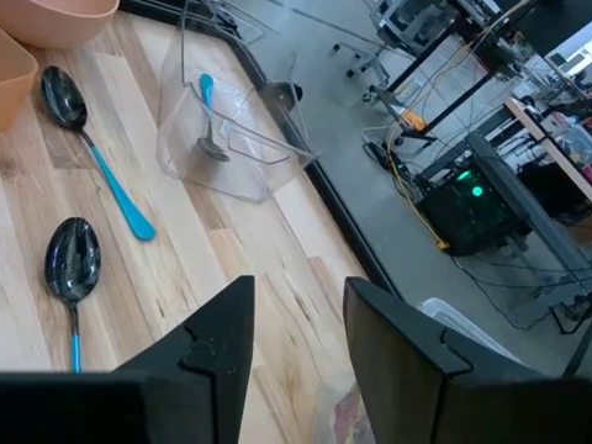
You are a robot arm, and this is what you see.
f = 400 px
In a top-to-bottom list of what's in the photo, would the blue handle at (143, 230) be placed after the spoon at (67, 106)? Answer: yes
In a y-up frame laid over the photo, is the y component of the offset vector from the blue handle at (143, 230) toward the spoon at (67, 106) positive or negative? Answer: positive
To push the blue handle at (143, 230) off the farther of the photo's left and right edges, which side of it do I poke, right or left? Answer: left
